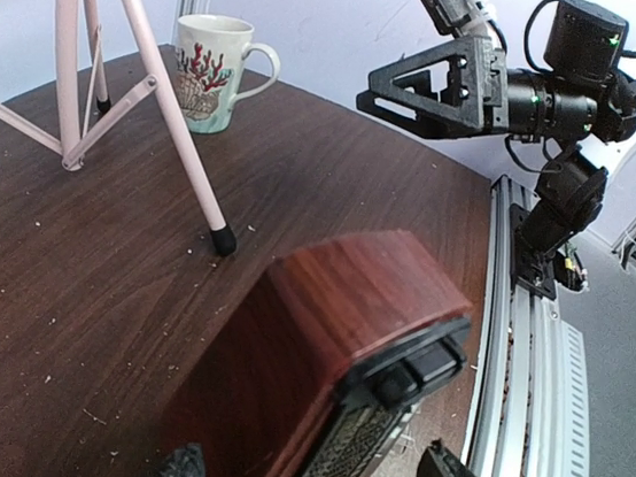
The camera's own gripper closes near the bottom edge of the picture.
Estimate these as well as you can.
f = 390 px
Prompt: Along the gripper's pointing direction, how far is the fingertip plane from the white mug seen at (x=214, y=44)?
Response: 37.5 centimetres from the fingertips.

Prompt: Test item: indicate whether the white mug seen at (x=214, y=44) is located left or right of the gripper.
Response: Hmm, left.

